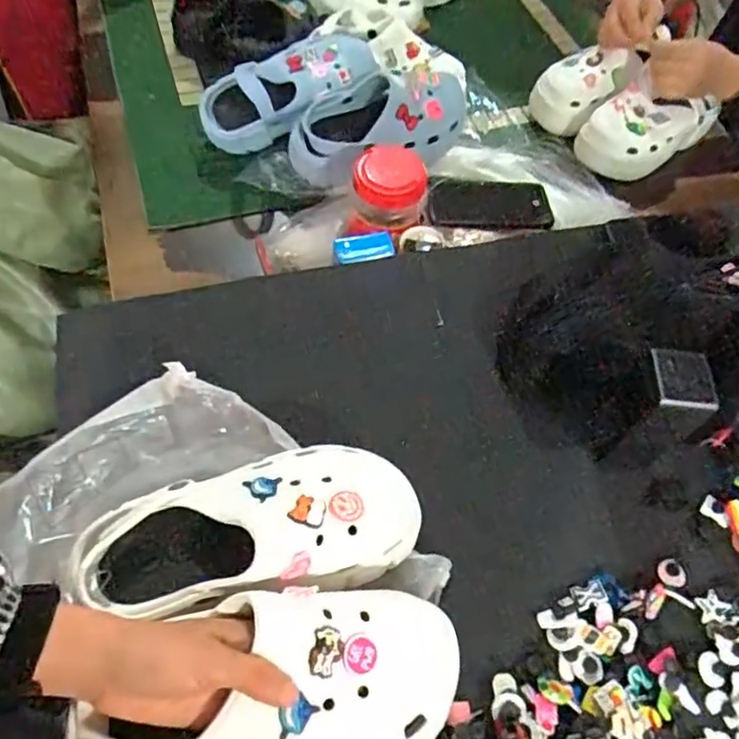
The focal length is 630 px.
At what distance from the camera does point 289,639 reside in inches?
15.69

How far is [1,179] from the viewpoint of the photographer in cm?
74.2

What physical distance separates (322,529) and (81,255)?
1.862ft

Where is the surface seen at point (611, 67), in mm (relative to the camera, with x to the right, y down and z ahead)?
(358, -447, 921)

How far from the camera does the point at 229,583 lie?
0.417 metres

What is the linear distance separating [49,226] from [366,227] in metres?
0.399

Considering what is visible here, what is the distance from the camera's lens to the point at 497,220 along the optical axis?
78.7 centimetres

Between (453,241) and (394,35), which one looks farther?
(394,35)

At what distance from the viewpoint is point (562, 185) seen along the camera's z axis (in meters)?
0.889

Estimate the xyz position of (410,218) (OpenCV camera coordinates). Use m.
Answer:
(0.049, -0.180, 0.749)

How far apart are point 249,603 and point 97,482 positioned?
0.184m

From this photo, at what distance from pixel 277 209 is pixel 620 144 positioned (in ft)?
1.630

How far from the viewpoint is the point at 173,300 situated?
83.1 centimetres

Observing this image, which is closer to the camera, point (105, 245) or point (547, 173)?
point (105, 245)

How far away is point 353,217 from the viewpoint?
782 mm

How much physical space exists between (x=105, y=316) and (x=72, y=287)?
5.5 cm

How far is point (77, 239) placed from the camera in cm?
80.6

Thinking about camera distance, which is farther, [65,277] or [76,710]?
[65,277]

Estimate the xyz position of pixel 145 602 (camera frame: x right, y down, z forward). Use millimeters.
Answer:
(-149, 155, 427)

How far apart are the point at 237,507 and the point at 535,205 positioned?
0.555 meters

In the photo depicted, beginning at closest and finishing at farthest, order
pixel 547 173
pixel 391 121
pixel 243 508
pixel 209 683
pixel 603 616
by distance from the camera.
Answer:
pixel 209 683
pixel 243 508
pixel 603 616
pixel 391 121
pixel 547 173

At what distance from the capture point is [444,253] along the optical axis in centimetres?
73.0

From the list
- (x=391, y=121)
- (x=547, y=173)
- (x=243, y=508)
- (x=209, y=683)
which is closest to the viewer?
(x=209, y=683)
